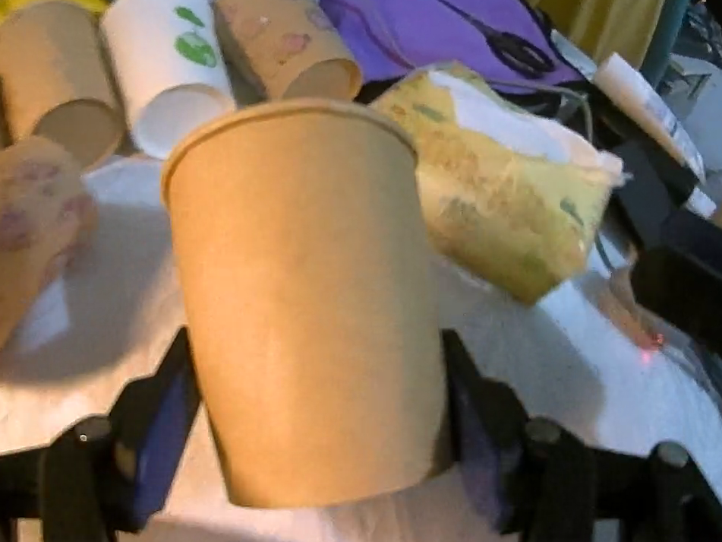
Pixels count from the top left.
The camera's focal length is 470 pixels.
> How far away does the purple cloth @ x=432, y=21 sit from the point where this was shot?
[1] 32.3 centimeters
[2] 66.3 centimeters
1
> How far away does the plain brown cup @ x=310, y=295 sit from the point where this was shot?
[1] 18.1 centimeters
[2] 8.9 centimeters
2
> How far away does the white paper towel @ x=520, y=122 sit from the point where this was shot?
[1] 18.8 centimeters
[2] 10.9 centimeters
1
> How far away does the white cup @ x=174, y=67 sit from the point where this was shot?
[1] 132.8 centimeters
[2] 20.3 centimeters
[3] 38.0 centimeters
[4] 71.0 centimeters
2
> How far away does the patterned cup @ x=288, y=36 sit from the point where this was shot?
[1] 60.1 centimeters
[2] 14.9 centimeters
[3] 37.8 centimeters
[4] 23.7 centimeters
4
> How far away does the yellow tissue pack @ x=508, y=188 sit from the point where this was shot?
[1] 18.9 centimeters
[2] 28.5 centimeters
1
